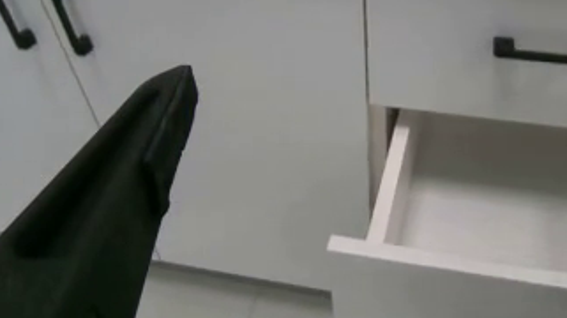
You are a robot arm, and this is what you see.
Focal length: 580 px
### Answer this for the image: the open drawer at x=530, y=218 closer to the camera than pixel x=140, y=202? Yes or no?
No

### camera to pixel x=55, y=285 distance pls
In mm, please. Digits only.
80

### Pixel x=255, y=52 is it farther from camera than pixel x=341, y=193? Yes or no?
No

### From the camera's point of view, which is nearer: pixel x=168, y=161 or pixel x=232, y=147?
pixel x=168, y=161

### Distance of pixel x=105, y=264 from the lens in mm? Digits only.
91

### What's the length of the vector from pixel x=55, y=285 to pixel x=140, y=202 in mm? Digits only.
27

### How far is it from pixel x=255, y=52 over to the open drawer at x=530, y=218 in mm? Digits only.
415

